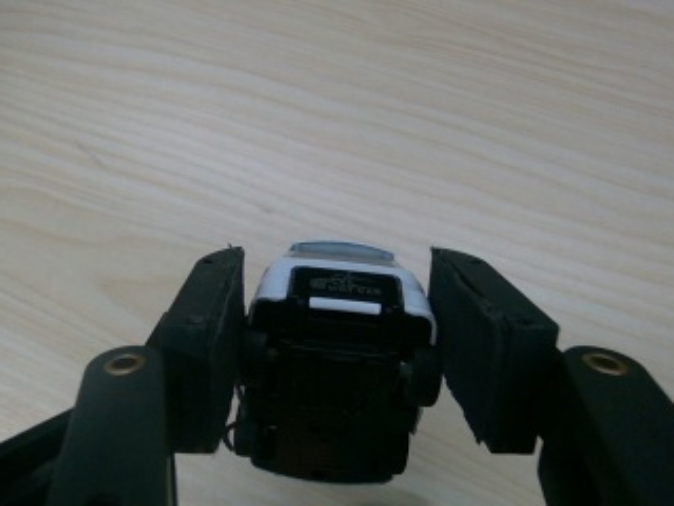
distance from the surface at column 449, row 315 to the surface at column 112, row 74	219 mm
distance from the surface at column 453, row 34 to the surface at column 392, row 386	214 mm
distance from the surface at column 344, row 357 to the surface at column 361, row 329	6 mm
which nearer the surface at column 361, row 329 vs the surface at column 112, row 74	the surface at column 361, row 329
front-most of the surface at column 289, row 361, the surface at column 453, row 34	the surface at column 289, row 361
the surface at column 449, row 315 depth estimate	91 mm
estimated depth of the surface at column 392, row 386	88 mm
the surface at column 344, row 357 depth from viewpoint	86 mm
